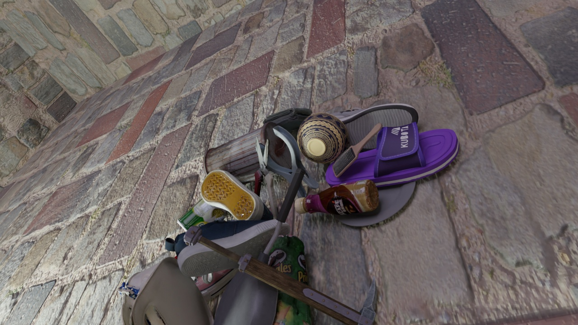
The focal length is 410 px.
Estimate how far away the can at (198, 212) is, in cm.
103.1
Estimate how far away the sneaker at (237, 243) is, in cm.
79.4
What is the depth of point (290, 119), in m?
1.079
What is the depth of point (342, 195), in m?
0.773
